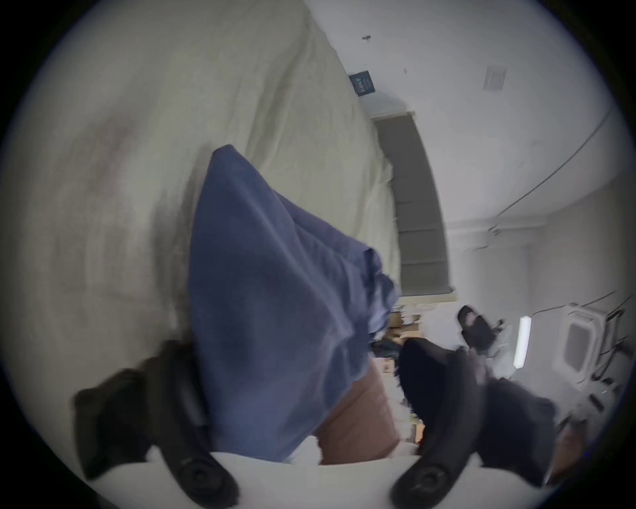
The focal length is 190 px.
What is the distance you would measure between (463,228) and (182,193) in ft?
18.882

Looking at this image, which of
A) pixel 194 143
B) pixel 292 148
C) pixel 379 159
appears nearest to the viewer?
pixel 194 143

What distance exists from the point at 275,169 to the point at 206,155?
0.202 ft

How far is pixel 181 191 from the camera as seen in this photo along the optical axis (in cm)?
6.6

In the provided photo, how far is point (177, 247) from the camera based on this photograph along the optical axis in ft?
0.215

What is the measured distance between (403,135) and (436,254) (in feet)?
2.398

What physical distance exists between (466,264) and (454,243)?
2.566 feet

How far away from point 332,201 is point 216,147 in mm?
173

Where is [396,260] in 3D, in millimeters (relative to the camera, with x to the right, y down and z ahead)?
(365, 27, 828)

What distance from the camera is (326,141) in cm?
22.9

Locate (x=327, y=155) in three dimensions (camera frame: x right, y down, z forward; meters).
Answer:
(0.013, -0.136, 0.231)

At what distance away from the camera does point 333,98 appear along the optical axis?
28.6 cm

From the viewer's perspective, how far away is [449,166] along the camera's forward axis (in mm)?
1613

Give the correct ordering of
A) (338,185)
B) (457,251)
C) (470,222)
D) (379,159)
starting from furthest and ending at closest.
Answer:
(457,251), (470,222), (379,159), (338,185)

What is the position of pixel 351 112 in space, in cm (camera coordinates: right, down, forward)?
(9.5, -41.5, 43.7)

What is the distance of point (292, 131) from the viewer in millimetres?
152

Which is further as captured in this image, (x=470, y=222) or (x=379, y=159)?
(x=470, y=222)

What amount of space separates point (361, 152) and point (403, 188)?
1.807 ft

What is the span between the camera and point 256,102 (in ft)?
0.342

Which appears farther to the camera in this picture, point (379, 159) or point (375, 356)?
point (375, 356)

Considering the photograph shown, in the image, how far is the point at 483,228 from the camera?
13.058 feet

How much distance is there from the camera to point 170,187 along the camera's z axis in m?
0.061

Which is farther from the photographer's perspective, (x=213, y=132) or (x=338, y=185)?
(x=338, y=185)
